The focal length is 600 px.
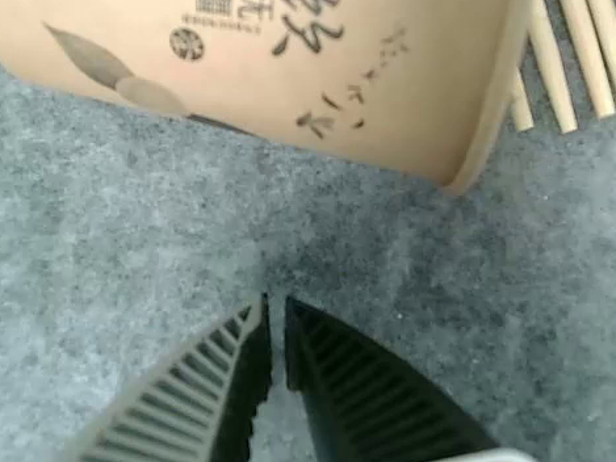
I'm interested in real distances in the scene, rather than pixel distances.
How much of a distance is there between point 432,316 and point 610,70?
8.3 cm

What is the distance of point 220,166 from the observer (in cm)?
14.9

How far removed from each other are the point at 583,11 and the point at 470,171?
0.082m

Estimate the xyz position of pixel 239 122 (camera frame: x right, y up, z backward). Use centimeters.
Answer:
(-1.3, 2.1, -11.5)

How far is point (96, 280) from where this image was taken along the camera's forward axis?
0.485 ft

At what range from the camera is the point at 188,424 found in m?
0.091

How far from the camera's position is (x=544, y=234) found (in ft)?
0.521

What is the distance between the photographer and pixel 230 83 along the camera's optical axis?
105 millimetres

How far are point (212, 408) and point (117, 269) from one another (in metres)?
0.065

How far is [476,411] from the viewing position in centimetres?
15.7

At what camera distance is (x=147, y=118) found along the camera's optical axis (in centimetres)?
14.8

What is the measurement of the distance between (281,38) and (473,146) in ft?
0.124

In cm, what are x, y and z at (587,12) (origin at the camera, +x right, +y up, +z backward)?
(7.6, 6.0, -15.9)

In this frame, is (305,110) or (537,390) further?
(537,390)

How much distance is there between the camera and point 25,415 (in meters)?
0.150

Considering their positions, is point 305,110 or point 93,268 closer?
point 305,110

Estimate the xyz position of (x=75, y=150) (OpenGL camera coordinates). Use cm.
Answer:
(-5.6, 2.0, -14.6)

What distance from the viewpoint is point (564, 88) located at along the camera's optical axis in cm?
15.6

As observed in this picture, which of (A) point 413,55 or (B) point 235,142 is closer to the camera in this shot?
(A) point 413,55

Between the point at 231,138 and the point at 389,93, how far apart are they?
61 millimetres

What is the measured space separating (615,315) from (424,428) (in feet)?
0.316
